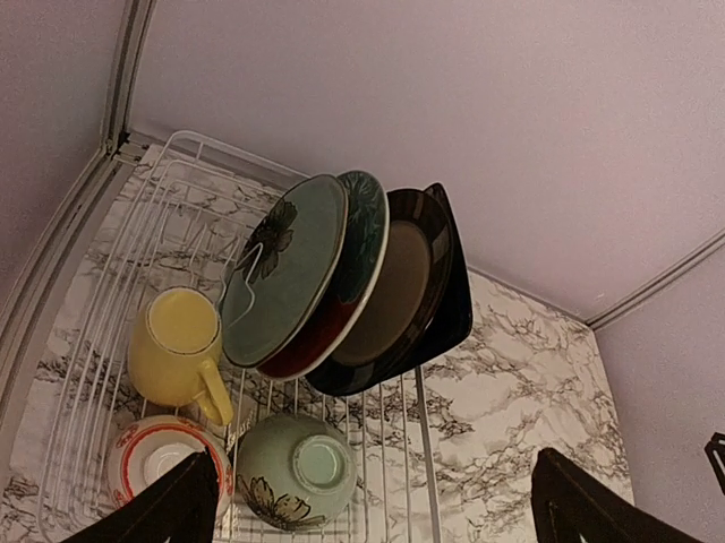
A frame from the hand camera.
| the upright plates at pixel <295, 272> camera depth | 12.3 inches |
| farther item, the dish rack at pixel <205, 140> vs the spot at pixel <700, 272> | the spot at pixel <700, 272> |
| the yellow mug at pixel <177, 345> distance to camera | 9.4 inches |
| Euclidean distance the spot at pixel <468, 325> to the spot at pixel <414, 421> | 9.1 inches |
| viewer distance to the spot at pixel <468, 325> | 11.6 inches |
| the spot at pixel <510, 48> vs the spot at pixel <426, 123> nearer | the spot at pixel <510, 48> |
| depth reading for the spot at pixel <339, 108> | 19.2 inches |
